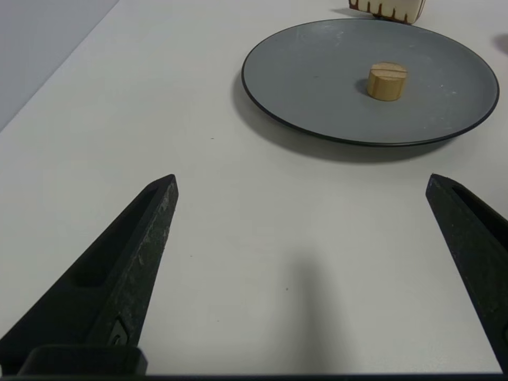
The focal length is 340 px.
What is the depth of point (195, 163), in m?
0.26
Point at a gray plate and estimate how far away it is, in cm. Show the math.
Pixel: (306, 106)
Edges: (242, 82), (498, 82)
Span in the image = 498 - 242 = 256 px
Actual span: about 21.7 cm
Depth = focal length * actual span / span in the image = 340 * 21.7 / 256 = 28.8 cm
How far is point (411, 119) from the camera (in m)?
0.28
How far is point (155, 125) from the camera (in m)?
0.30
